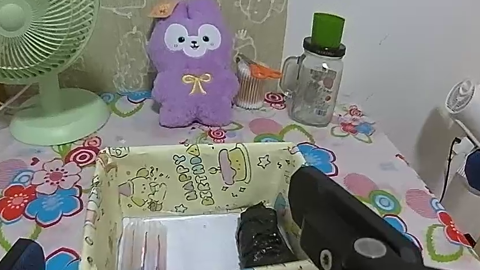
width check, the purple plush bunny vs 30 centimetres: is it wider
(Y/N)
N.
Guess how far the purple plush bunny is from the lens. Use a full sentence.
From the look of it, the purple plush bunny is 55.0 centimetres from the camera.
